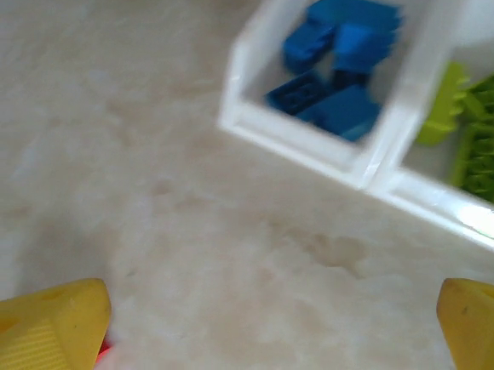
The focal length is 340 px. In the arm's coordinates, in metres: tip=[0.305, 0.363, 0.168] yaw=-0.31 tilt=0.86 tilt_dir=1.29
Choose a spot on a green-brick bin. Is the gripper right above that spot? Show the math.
Green-brick bin: pixel (451, 208)
Spot straight below the gripper: (282, 307)
Offset right in the image: about 0.114 m
Offset up in the image: about 0.060 m
Image right, in the arm's axes = (cos(yaw), sin(yaw)) = (cos(-0.31), sin(-0.31)) = (0.952, -0.305)
Image up, in the arm's axes = (-sin(yaw), cos(yaw)) = (0.305, 0.952)
Move = offset right * image right + offset up * image up = 0.114 * (0.952, -0.305) + 0.060 * (0.305, 0.952) = (0.127, 0.022) m
Goal = tip + move = (0.305, 0.363) + (0.127, 0.022) = (0.432, 0.385) m
Distance to move = sqrt(0.127^2 + 0.022^2) = 0.129 m
Lined up (within 0.02 m)? 0.129 >= 0.02, so no
